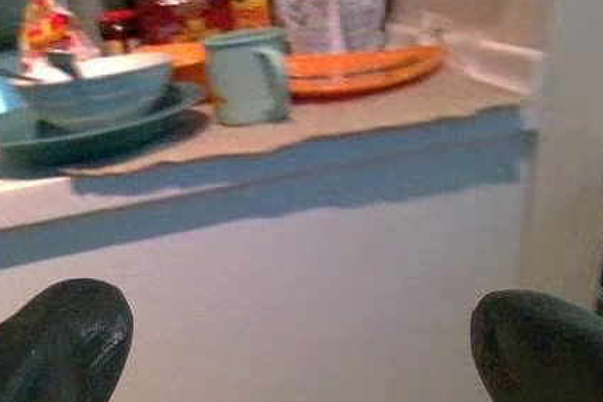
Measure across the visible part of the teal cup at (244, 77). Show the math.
Actual size: about 7.5 cm
Edges: (208, 81), (286, 73)
Apparent size = sqrt((286 - 208)^2 + (81 - 73)^2) = 78 px
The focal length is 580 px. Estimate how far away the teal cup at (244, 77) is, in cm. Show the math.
Depth = focal length * actual size / apparent size = 580 * 7.5 / 78 = 55.8 cm
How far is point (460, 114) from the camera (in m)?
0.520
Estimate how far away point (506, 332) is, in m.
0.091
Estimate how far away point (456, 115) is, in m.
0.520
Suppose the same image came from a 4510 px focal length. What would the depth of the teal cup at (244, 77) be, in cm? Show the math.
Depth = focal length * actual size / apparent size = 4510 * 7.5 / 78 = 433.7 cm
